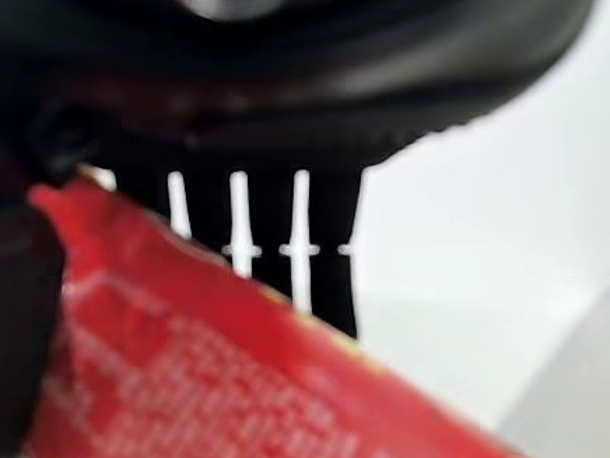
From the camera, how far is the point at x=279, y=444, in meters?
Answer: about 0.075m
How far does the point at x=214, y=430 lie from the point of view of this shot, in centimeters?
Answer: about 7.5cm
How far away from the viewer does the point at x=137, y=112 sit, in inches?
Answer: about 2.2in
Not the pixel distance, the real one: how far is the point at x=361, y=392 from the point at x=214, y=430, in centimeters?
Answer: about 2.9cm
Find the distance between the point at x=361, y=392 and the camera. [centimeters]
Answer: about 8.2cm
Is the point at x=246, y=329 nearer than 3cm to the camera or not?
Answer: no
